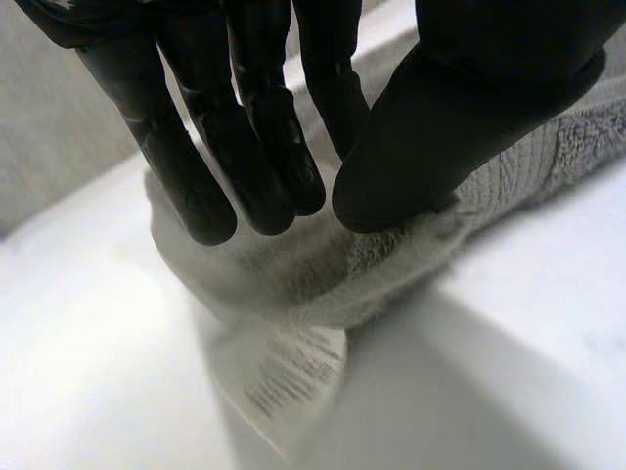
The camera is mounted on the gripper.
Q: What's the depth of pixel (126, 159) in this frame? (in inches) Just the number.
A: 25.3
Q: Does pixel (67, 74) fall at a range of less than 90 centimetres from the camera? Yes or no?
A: Yes
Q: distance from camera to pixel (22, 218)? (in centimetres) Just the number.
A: 61.0
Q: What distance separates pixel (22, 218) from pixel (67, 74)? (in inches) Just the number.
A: 9.4
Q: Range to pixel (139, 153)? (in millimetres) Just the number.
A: 644
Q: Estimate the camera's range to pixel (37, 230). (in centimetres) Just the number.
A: 52.9
